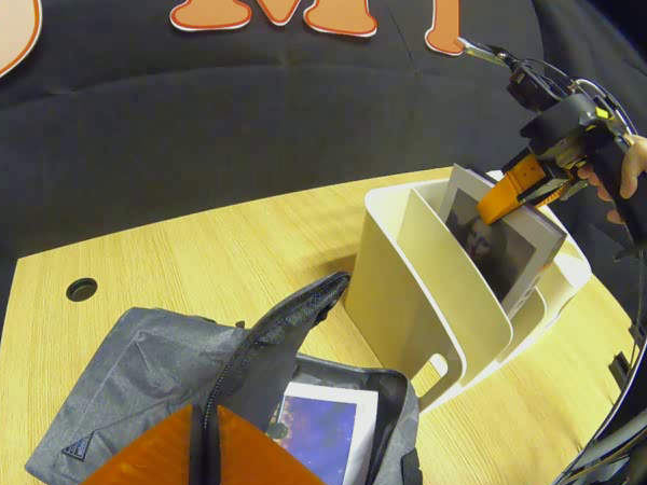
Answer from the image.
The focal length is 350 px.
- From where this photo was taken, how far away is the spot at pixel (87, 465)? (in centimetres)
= 20.7
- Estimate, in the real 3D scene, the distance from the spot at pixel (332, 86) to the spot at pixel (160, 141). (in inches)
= 13.3
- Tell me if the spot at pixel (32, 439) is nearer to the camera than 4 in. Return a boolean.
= False
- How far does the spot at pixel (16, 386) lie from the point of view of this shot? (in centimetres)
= 26.9
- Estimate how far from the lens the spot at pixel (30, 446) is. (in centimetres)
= 21.4
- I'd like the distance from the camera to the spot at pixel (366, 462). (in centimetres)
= 28.3
